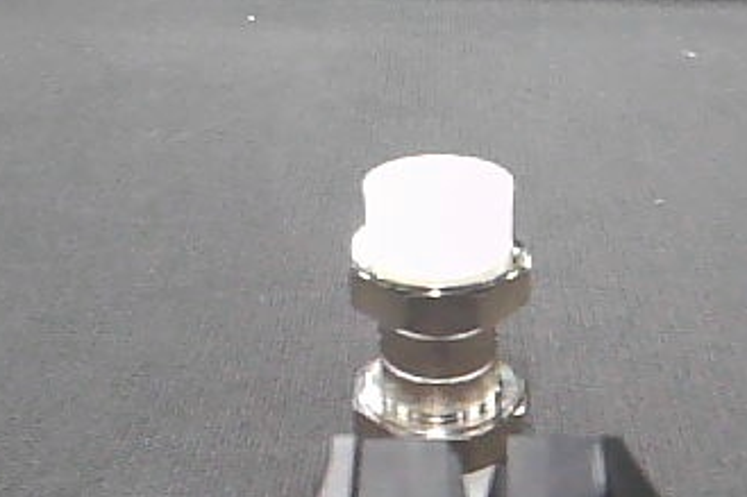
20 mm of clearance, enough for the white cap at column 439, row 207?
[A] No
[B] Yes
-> [A] No
